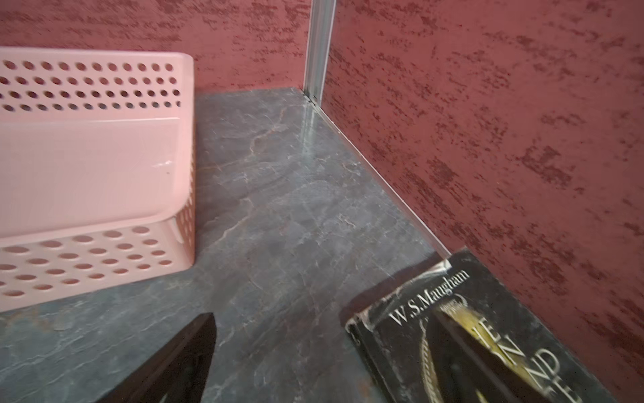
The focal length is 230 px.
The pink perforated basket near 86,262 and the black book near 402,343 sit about 0.232 m from each other.
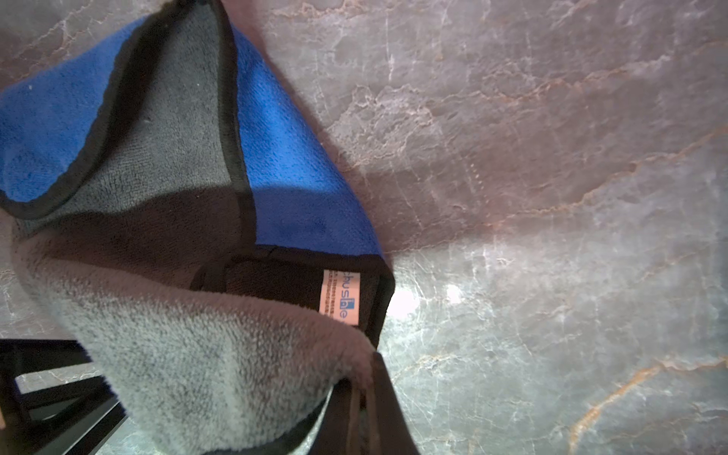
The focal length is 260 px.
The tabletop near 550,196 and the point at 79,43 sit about 0.288 m from each other.
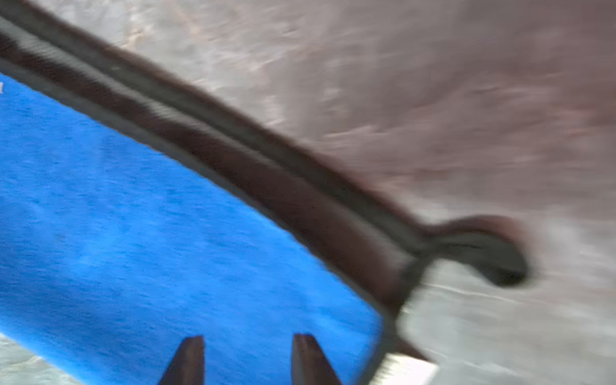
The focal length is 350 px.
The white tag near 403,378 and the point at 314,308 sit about 0.054 m from each other.
